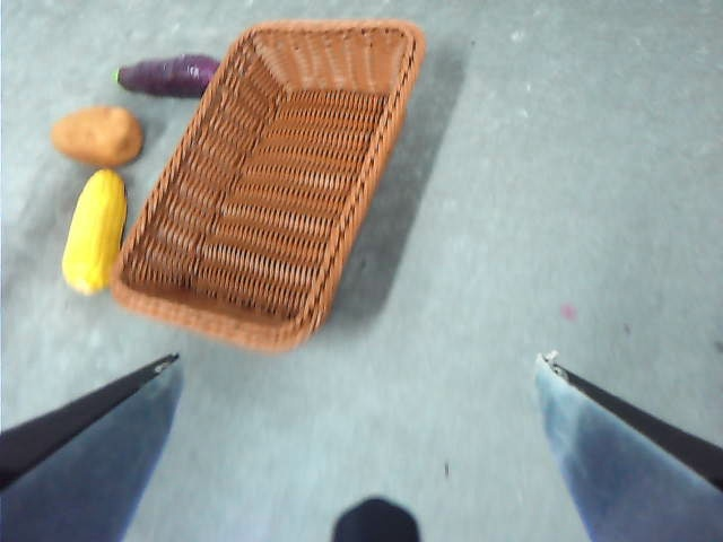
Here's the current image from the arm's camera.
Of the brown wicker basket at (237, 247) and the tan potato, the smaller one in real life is the tan potato.
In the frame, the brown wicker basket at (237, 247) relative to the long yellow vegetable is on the right.
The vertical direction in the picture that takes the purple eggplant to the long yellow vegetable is down.
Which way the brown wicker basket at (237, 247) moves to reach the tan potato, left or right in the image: left.
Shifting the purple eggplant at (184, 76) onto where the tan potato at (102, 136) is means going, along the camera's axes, 2.9 inches left, 2.7 inches down and 0.8 inches back.
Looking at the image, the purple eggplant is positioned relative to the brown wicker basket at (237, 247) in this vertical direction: up.
